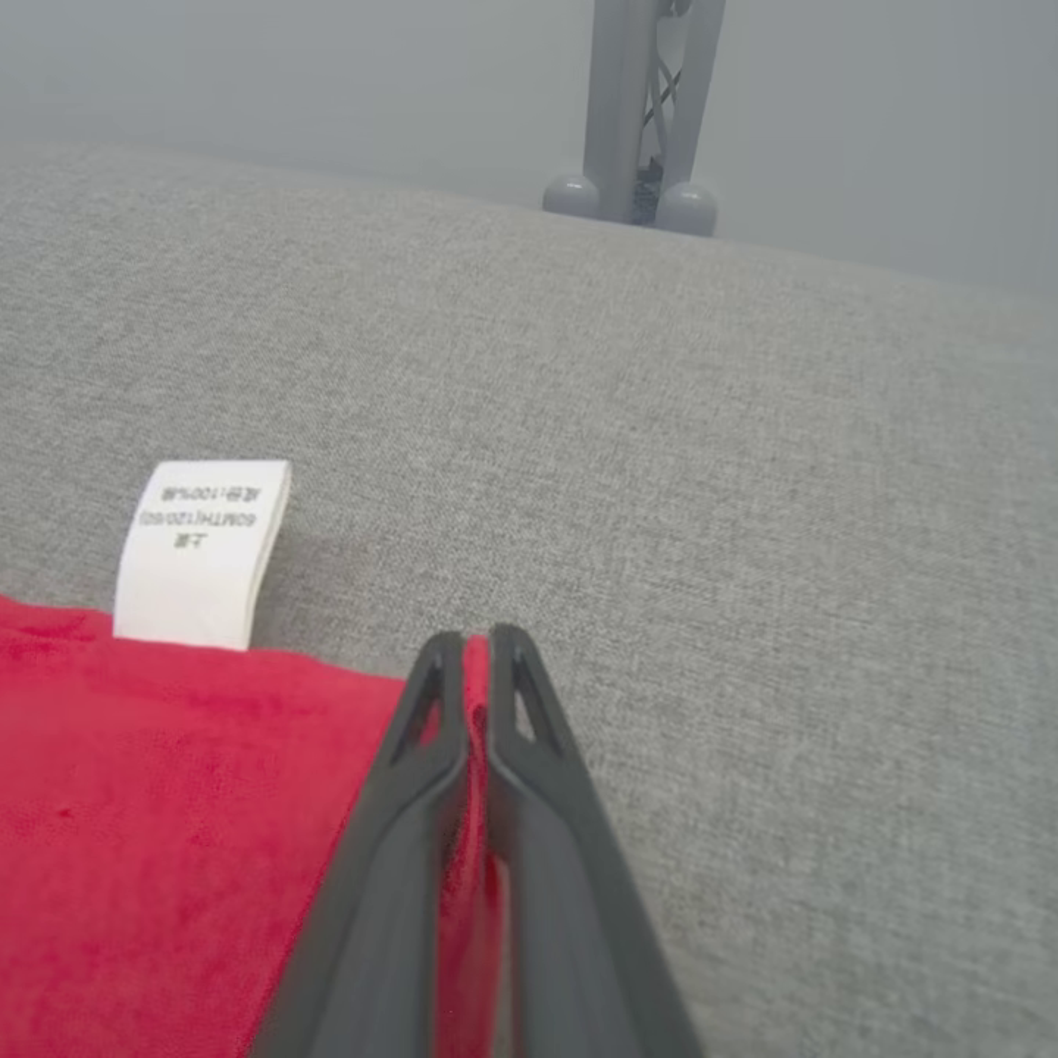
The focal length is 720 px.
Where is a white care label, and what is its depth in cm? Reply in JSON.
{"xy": [202, 553], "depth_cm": 11.5}
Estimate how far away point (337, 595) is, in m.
0.131
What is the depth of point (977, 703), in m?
0.119
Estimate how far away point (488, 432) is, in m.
0.158
